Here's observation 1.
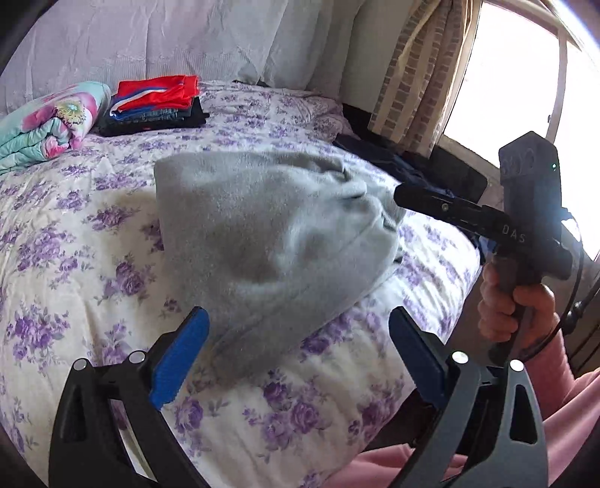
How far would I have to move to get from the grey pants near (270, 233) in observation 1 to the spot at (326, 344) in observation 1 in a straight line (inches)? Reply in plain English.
Best guess: 3.6in.

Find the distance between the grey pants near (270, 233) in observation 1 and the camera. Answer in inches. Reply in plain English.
About 6.3in from the camera.

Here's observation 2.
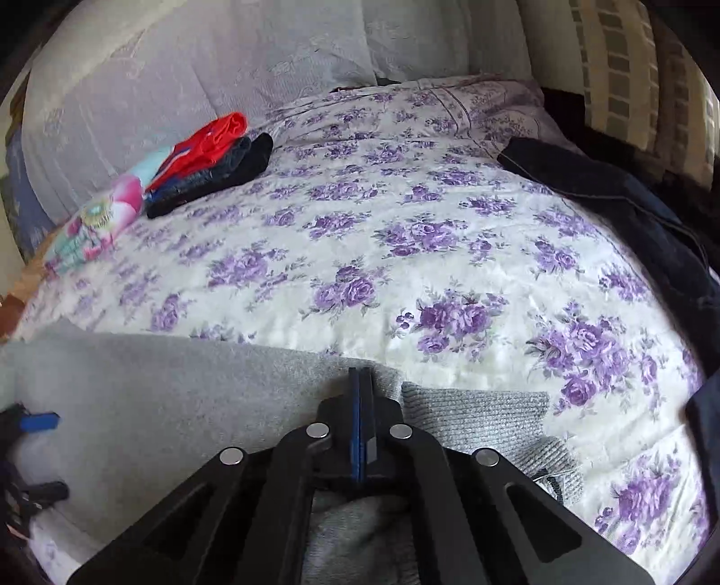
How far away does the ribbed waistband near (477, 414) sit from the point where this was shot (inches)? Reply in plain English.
It's about 3.9in away.

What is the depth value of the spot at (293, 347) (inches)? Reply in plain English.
Looks like 6.2in.

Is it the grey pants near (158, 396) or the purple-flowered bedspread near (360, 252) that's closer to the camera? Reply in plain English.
I'd say the grey pants.

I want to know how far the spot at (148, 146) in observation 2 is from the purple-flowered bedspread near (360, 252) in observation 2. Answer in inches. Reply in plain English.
36.0in or so.

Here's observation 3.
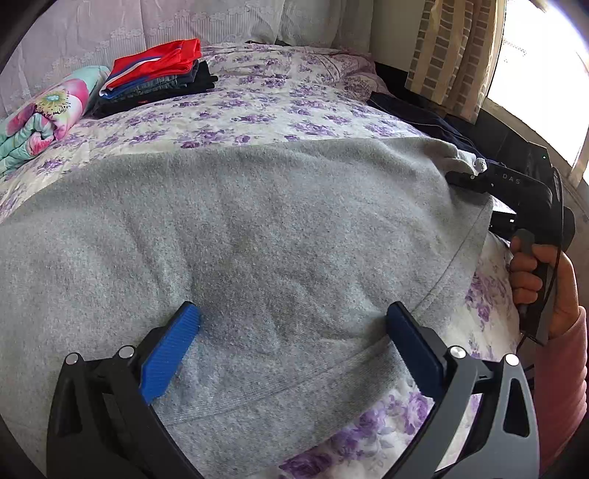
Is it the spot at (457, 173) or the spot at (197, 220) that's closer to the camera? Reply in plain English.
Should be the spot at (197, 220).

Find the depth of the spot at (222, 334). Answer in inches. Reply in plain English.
3.8in, roughly.

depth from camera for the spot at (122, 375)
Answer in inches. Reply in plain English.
Close to 1.9in.

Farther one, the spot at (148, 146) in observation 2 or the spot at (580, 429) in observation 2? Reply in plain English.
Farther: the spot at (148, 146) in observation 2

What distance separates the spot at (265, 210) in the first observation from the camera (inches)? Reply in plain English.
6.7in.

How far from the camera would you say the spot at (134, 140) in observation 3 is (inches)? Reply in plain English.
9.1in, roughly.

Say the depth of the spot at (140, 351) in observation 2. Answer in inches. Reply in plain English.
Depth: 5.7in.

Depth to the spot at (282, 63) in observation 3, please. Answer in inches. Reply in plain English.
Close to 21.7in.

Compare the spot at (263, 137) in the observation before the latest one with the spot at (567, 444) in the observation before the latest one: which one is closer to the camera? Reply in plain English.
The spot at (567, 444) in the observation before the latest one is in front.

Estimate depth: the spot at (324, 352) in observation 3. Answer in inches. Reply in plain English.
It's about 3.8in away.

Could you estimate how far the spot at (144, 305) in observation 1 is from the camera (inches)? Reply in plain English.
Close to 5.6in.

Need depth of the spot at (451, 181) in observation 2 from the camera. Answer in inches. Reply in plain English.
That's 12.1in.

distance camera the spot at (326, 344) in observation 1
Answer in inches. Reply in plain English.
6.4in from the camera.

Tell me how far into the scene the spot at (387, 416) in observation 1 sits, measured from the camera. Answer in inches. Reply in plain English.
5.2in, roughly.

